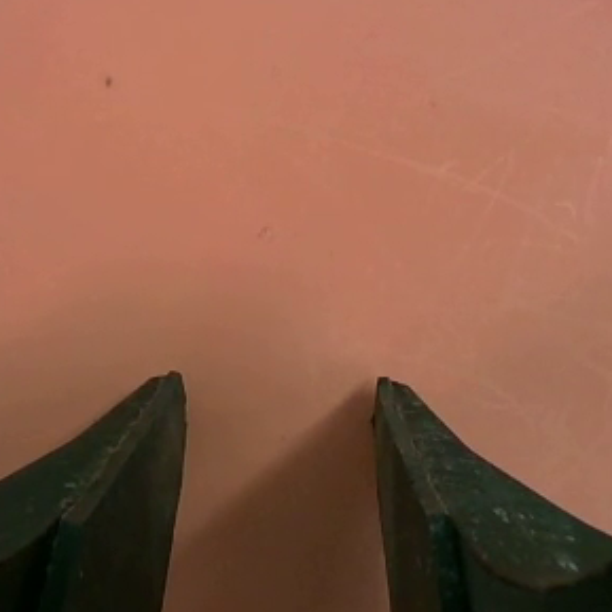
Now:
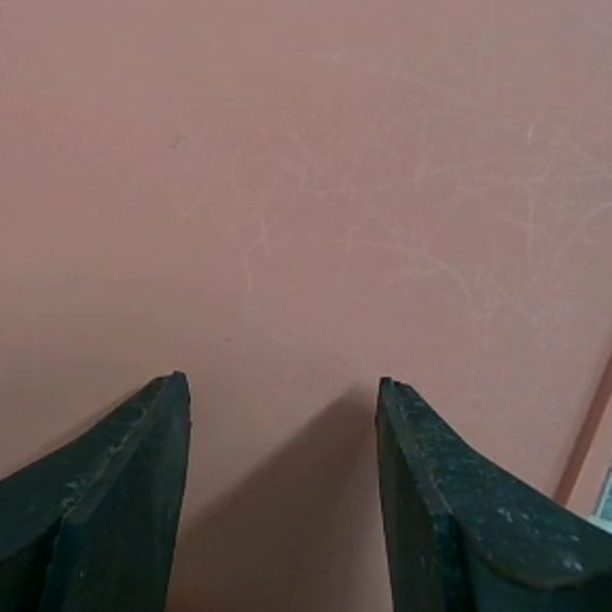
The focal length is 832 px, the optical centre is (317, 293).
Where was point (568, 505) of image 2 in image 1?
on the gripper
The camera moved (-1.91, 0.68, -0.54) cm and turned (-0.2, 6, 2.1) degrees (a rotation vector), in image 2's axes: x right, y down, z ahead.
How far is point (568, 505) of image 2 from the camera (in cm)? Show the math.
Same point in image 1: it moves with the camera, so can't triangulate
Estimated depth ≈ 15.5 cm
